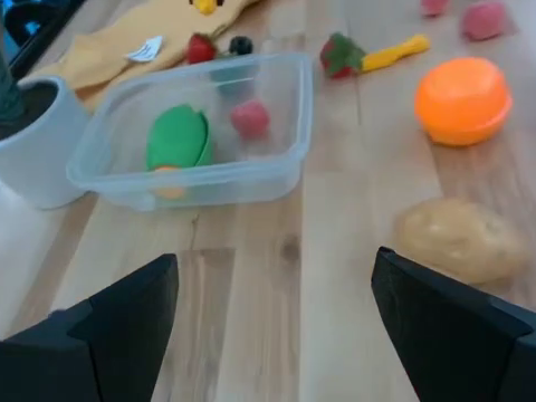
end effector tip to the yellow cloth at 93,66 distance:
418 mm
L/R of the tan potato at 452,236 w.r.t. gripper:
right
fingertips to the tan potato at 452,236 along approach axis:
61 mm
